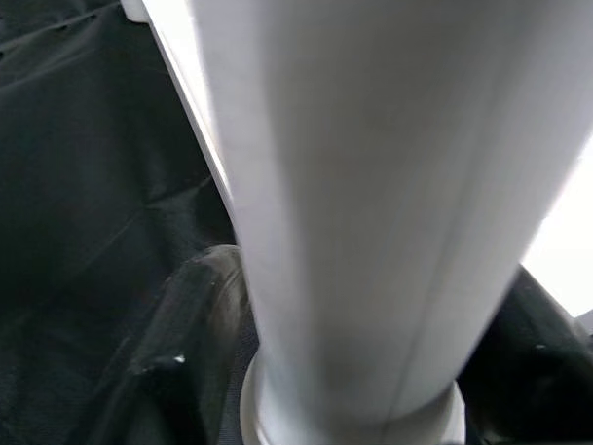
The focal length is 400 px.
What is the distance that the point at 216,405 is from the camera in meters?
0.07

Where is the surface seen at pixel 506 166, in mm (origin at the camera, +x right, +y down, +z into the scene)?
(30, -8, 56)

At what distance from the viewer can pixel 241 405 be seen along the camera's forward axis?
88mm

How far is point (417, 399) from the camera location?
2.56 inches

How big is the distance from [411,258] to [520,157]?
0.072 feet

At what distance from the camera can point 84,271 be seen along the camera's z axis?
0.19m

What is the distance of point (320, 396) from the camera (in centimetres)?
6.5

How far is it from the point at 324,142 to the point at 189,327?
36 millimetres

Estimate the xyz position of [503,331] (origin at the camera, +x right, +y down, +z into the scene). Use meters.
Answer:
(0.032, 0.017, 0.061)

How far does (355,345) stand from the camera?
57 millimetres

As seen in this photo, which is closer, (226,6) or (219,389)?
(226,6)

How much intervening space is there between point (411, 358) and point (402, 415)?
0.01m

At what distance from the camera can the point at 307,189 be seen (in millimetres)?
53

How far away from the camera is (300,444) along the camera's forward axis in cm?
7.5

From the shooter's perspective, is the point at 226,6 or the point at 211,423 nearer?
the point at 226,6

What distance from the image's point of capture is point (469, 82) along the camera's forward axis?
0.04 meters

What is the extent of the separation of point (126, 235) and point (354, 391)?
0.17 m

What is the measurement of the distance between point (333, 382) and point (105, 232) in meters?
0.18

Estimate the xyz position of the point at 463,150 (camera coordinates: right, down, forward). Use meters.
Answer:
(0.022, -0.009, 0.051)

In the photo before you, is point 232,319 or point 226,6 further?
point 232,319
